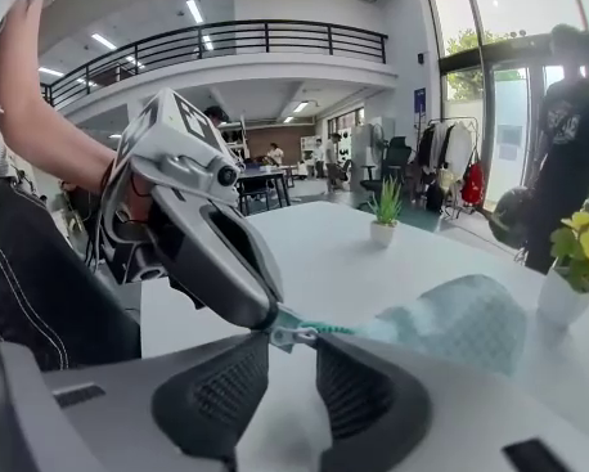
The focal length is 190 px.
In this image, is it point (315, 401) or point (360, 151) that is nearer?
point (315, 401)

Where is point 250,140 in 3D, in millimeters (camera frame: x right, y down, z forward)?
(-1231, -2662, 5011)

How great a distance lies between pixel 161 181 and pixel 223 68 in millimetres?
4332

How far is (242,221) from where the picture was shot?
0.164 metres

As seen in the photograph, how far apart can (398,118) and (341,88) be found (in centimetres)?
154.4

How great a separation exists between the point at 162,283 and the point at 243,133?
384.3cm

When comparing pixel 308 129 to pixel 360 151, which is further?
pixel 308 129

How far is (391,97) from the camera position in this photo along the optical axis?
338.7 centimetres

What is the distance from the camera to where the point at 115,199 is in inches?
3.99

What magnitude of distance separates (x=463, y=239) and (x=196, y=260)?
107.97 inches

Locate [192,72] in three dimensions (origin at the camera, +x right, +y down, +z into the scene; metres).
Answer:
(-1.930, -3.117, 2.764)

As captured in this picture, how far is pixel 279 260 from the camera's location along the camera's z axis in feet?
1.179

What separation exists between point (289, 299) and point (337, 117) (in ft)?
18.574

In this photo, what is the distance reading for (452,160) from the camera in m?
2.340

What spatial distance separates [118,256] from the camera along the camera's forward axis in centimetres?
12.7

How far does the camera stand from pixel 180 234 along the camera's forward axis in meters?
0.095

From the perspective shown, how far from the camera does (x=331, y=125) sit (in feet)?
15.847

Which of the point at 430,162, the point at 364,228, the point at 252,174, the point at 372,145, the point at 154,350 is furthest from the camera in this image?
the point at 372,145

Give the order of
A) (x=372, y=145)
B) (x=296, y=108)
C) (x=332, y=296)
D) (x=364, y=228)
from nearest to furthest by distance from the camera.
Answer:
(x=332, y=296)
(x=364, y=228)
(x=372, y=145)
(x=296, y=108)

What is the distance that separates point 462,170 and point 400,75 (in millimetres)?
2383

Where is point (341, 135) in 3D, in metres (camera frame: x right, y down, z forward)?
(1.215, -2.588, 4.602)

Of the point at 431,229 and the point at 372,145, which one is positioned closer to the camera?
the point at 431,229

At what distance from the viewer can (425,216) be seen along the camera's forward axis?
2609mm
